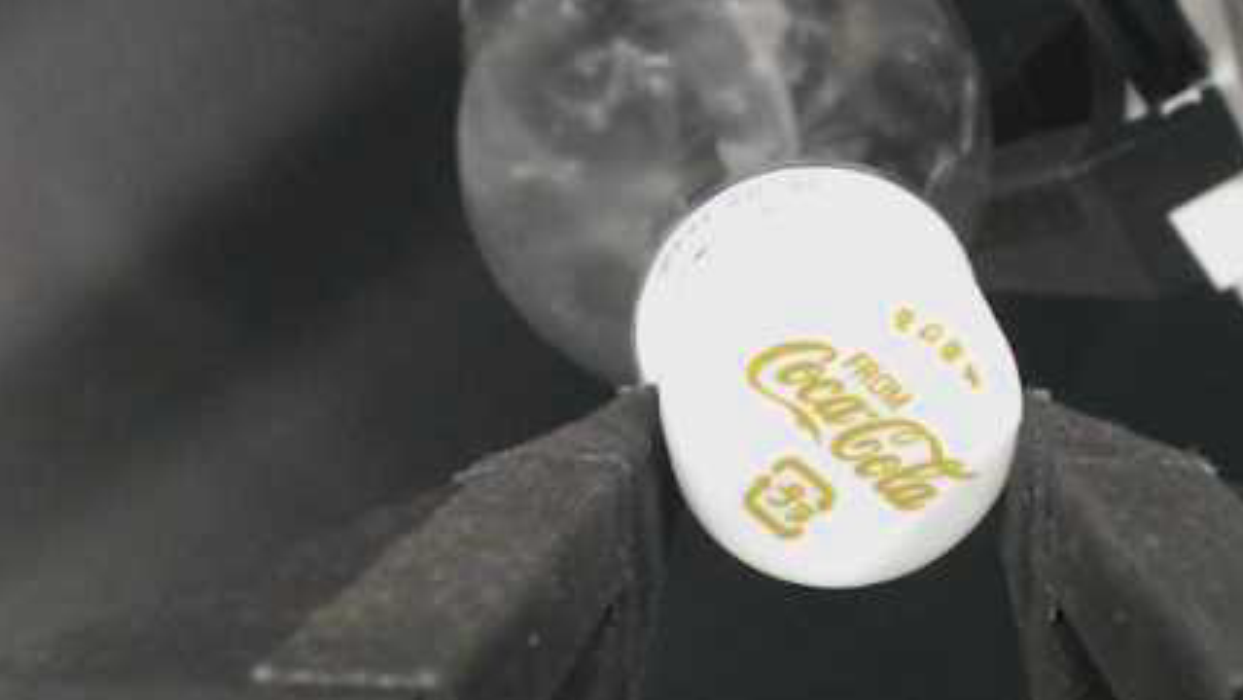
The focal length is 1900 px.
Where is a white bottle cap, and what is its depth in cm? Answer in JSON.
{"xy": [833, 409], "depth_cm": 17.4}
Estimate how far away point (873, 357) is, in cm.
17.3
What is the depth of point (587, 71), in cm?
22.6
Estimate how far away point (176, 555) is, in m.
0.377
